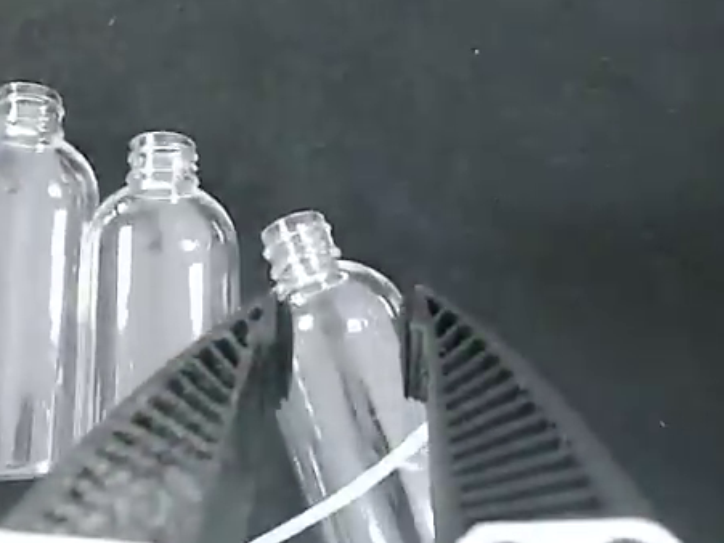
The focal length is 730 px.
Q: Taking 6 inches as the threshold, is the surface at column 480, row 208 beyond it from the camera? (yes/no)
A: Yes
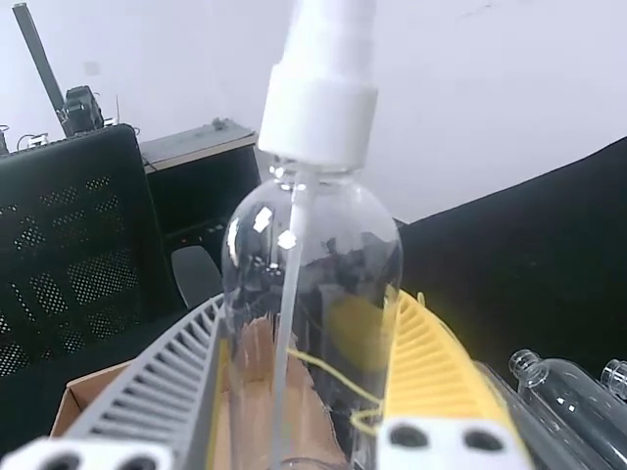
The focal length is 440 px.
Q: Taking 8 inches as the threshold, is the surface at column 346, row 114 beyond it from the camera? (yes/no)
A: No
